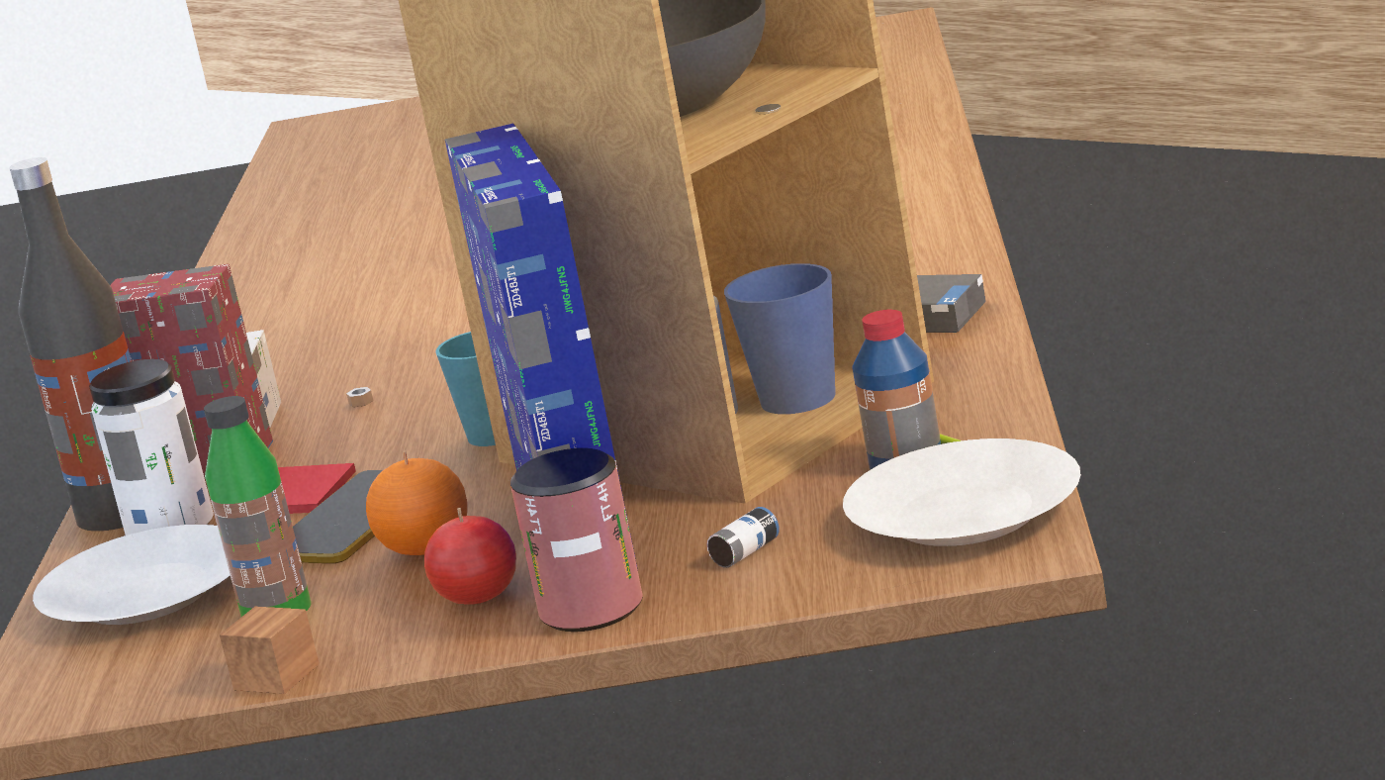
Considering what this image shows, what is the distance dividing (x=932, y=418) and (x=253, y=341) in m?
0.662

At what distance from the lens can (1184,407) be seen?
4.522 metres

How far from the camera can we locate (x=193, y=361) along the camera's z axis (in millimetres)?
2396

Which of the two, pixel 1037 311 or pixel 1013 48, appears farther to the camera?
pixel 1013 48

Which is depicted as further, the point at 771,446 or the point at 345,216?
the point at 345,216

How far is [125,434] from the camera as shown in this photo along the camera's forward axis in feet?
7.448

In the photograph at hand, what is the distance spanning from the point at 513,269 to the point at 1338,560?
2.191 m

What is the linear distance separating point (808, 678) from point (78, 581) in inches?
69.96

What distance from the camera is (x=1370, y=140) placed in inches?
215.32

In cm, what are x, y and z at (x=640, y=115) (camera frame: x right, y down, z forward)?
(-3.7, -19.7, 209.4)

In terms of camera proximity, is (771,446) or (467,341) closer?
(771,446)

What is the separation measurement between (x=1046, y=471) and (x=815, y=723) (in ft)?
5.608

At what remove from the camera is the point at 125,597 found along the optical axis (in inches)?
87.19

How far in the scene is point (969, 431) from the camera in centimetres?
223.3

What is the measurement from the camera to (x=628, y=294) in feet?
7.134

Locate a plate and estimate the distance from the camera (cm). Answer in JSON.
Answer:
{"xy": [135, 576], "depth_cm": 225.0}

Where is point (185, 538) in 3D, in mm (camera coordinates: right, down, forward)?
(-395, 116, 2276)

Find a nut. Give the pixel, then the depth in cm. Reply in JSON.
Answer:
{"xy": [359, 397], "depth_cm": 252.7}

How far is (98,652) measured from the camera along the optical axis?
2136mm
